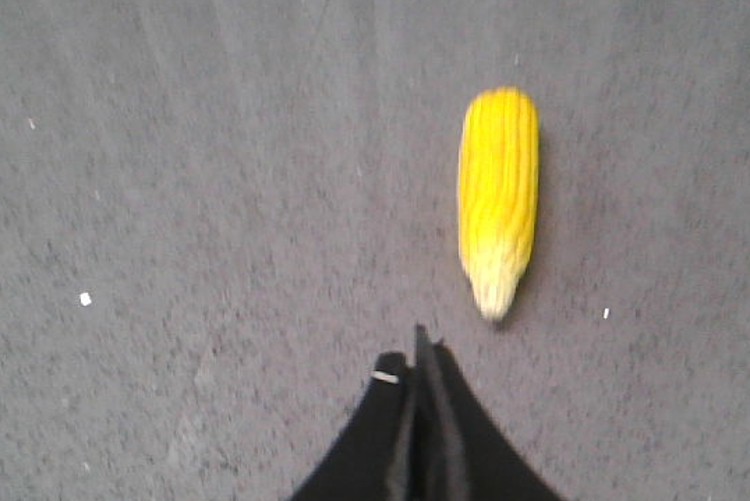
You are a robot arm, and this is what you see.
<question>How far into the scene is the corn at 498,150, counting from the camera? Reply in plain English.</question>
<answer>From the lens, the corn at 498,150 is about 41.9 centimetres away.</answer>
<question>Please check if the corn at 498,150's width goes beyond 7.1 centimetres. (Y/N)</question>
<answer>N.</answer>
